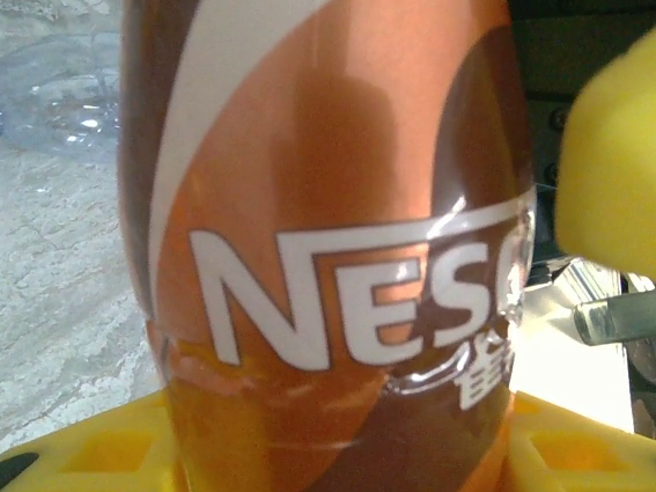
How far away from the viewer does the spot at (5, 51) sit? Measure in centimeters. Roughly 25.1 centimetres
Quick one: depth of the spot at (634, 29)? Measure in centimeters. Roughly 9.8 centimetres
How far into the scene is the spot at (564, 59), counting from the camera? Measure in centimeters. Roughly 11.4 centimetres
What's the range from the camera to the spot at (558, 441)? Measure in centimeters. Roughly 6.8 centimetres
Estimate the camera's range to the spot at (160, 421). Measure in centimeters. Roughly 7.4 centimetres
